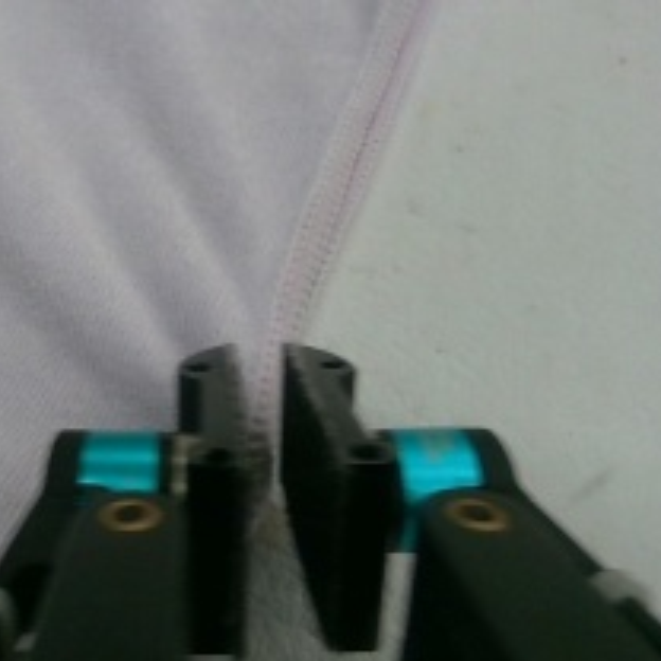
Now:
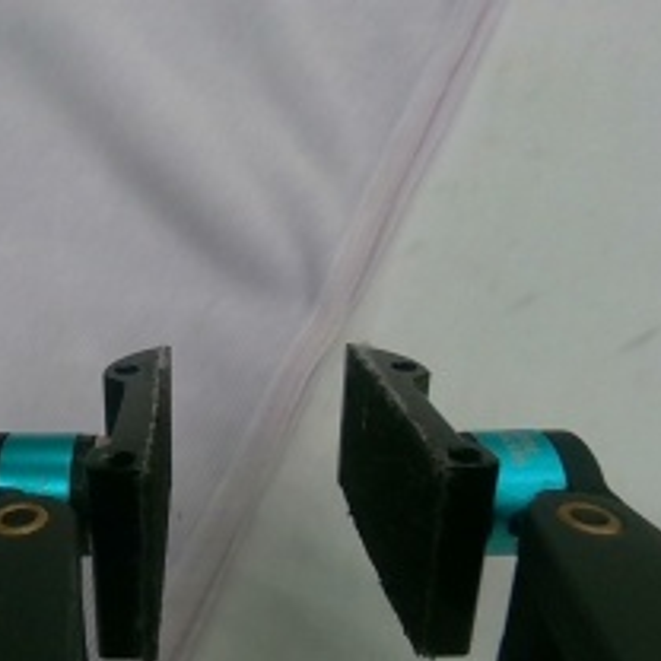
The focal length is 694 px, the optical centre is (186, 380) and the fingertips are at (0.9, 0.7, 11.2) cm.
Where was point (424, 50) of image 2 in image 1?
[339, 87]
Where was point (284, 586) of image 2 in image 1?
out of view
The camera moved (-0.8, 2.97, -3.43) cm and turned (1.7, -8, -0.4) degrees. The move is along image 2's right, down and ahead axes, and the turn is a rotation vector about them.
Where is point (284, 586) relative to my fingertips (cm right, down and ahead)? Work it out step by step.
Match in image 1: out of view, so can't triangulate
Depth ≈ 12.1 cm
Right of the camera = (x - centre x) × depth / focal length = (284 - 186) × 12.1 / 694 = 1.7 cm
Down from the camera = (y - centre y) × depth / focal length = (586 - 380) × 12.1 / 694 = 3.6 cm
Offset = (right, down, depth) - fingertips = (1.7, 3.6, 12.1) - (0.9, 0.7, 11.2) = (0.8, 2.9, 0.9) cm
Would closing now pinch that exact spot? no
